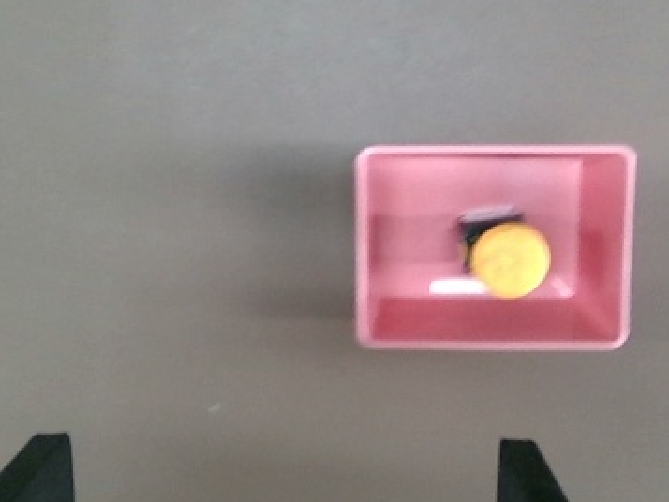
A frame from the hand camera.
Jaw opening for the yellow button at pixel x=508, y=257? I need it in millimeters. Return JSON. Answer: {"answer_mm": 39}
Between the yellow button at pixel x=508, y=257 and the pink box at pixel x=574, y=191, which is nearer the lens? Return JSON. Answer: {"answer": "yellow button"}
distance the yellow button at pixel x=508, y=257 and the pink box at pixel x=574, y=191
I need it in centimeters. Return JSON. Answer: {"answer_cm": 10.3}
